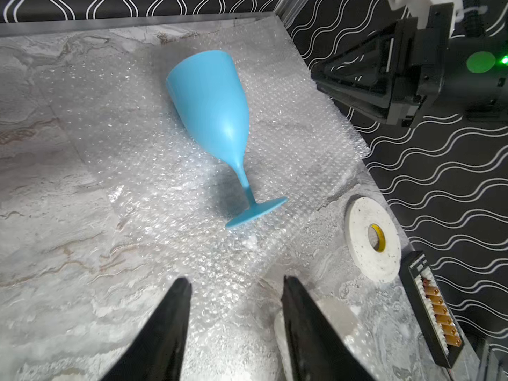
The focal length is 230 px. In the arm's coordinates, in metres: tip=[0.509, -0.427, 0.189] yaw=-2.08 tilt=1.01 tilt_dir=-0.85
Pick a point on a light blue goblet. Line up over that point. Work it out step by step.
Light blue goblet: pixel (205, 88)
Where the gripper would land: (159, 287)
Error right in the image ≈ 0.007 m
Error up in the image ≈ 0.171 m
Image right, in the arm's axes = (cos(yaw), sin(yaw)) = (cos(-2.08), sin(-2.08)) = (-0.487, -0.873)
Image up, in the arm's axes = (-sin(yaw), cos(yaw)) = (0.873, -0.487)
Move = error right × image right + error up × image up = 0.007 × (-0.487, -0.873) + 0.171 × (0.873, -0.487) = (0.146, -0.089) m
New position = tip + move = (0.509, -0.427) + (0.146, -0.089) = (0.655, -0.516) m
Distance to move = √(0.146² + (-0.089)²) = 0.171 m
Lined up already (within 0.02 m)? 0.171 ≥ 0.02, so no
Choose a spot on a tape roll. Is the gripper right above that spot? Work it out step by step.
Tape roll: pixel (368, 218)
Where the gripper would land: (159, 287)
Error right in the image ≈ 0.320 m
Error up in the image ≈ 0.093 m
Image right, in the arm's axes = (cos(yaw), sin(yaw)) = (cos(-2.08), sin(-2.08)) = (-0.487, -0.873)
Image up, in the arm's axes = (-sin(yaw), cos(yaw)) = (0.873, -0.487)
Move = error right × image right + error up × image up = 0.320 × (-0.487, -0.873) + 0.093 × (0.873, -0.487) = (-0.075, -0.325) m
New position = tip + move = (0.509, -0.427) + (-0.075, -0.325) = (0.434, -0.752) m
Distance to move = √((-0.075)² + (-0.325)²) = 0.334 m
Lined up (within 0.02 m)? 0.334 ≥ 0.02, so no
